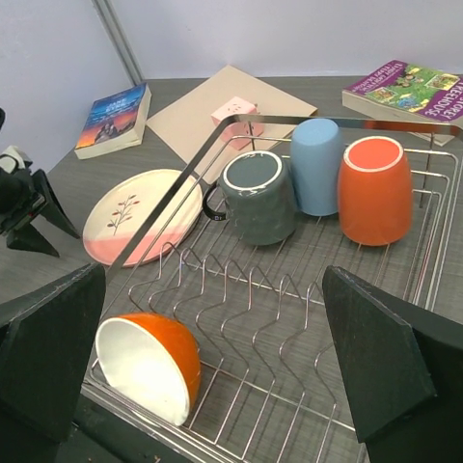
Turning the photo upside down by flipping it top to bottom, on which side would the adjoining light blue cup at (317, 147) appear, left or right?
right
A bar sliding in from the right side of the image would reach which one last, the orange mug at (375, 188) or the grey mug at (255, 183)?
the grey mug
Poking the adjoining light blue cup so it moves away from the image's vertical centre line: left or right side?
left
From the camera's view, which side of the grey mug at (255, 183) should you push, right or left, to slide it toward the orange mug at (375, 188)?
left
